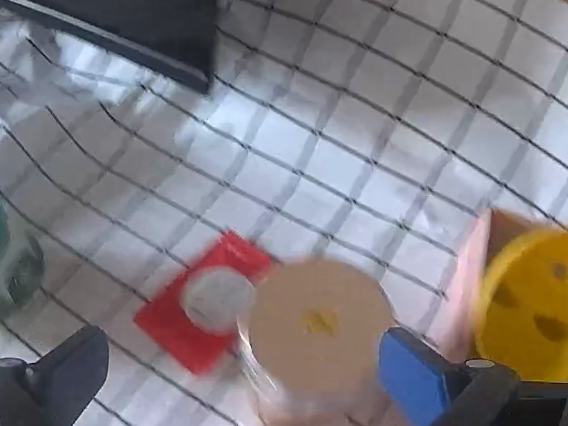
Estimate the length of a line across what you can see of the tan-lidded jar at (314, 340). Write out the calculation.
Real size ≈ 7.6 cm
Opposite edges: (276, 267), (349, 408)
Size in pixels = √((349 - 276)² + (408 - 267)²) = 159 px
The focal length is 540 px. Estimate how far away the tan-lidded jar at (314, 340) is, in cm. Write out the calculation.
Depth = focal length · real size / size in pixels = 540 · 7.6 / 159 = 25.8 cm
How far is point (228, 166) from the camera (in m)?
0.431
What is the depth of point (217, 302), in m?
0.359
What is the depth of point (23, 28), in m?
0.512
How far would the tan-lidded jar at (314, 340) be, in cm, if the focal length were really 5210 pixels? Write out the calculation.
Depth = focal length · real size / size in pixels = 5210 · 7.6 / 159 = 249.0 cm
